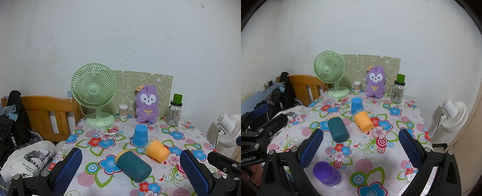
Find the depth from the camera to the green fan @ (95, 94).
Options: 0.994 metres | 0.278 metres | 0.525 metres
0.525 metres
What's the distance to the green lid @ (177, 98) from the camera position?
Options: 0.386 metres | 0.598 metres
0.598 metres
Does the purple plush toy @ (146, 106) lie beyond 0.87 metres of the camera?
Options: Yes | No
No
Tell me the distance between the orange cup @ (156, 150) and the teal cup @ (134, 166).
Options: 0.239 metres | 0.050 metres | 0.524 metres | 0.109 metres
0.109 metres
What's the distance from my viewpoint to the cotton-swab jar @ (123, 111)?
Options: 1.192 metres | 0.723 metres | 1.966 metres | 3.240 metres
0.723 metres
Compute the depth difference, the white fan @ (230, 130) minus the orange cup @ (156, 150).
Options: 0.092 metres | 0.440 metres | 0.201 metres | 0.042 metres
0.201 metres
